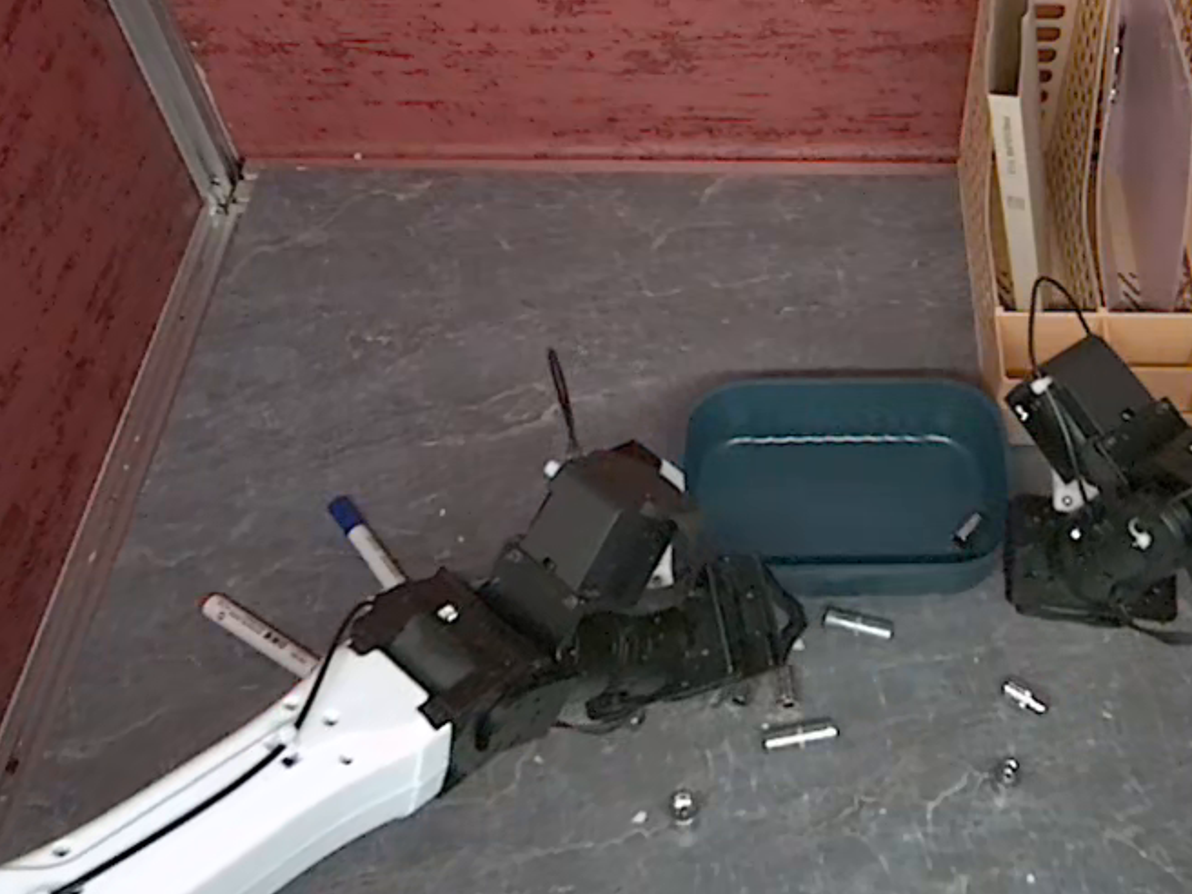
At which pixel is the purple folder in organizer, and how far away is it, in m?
(1142, 246), 1.171 m
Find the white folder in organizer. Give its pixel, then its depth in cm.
(1014, 140), 88.3 cm
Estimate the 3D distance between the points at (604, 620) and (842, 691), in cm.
31.0
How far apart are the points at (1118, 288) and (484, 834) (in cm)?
67.0
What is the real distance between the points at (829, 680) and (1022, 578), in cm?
21.9
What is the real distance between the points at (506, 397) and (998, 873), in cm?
51.9
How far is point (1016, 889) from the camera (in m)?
0.832
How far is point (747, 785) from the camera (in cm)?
87.3
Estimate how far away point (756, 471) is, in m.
1.036
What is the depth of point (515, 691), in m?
0.573
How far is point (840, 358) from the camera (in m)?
1.099
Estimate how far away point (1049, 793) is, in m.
0.873
